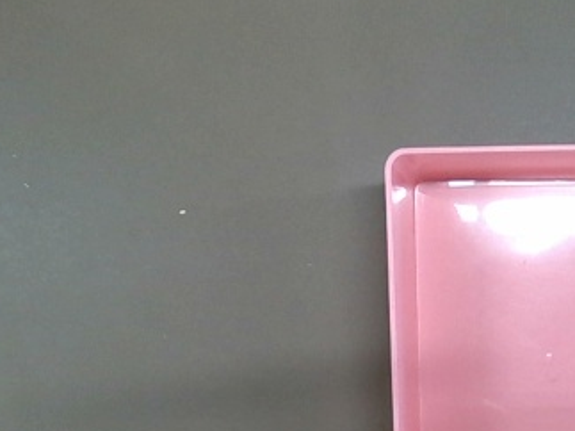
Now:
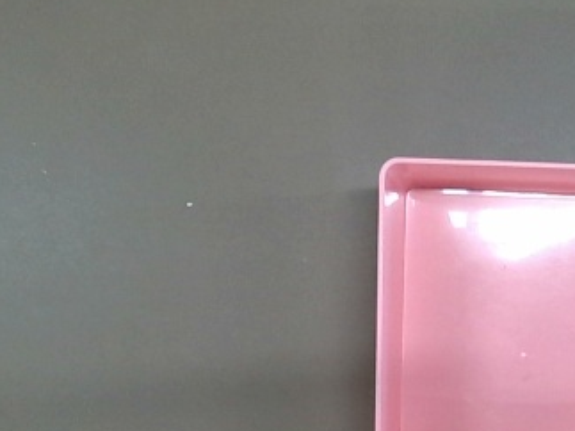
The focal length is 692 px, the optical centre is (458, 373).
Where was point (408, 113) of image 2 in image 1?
[412, 100]
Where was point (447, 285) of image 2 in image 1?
[463, 284]
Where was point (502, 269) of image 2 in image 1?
[522, 264]
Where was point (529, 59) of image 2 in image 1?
[541, 34]
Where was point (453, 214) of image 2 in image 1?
[463, 208]
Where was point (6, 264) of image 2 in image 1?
out of view
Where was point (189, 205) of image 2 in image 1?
[183, 213]
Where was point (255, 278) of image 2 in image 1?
[257, 287]
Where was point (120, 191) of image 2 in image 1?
[109, 201]
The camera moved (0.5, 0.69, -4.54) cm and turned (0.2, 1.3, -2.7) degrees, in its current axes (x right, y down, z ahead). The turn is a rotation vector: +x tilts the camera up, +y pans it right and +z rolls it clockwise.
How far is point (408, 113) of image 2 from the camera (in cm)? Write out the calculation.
In image 1: (412, 100)
Lens distortion: small
Without the rotation = (412, 100) rotated by (-0.2, -1.3, 2.7) degrees = (409, 100)
Shift in y = 100 - 113 = -13 px
Pixels from centre = 100 - 373 = -273 px
Depth = (focal length * move down - pixels from centre * move ahead) / shift = (692 * 0.69 - (-273) * (-4.54)) / (-13) = (477.48 - 1239.42) / (-13) = -761.94 / (-13) = 58.6 cm
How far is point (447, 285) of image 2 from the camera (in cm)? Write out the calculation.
In image 1: (463, 284)
Lens distortion: small
Without the rotation = (463, 284) rotated by (-0.2, -1.3, 2.7) degrees = (451, 286)
Shift in x = 451 - 447 = 4 px, too small to triangulate
Depth by eye ~ 62.3 cm
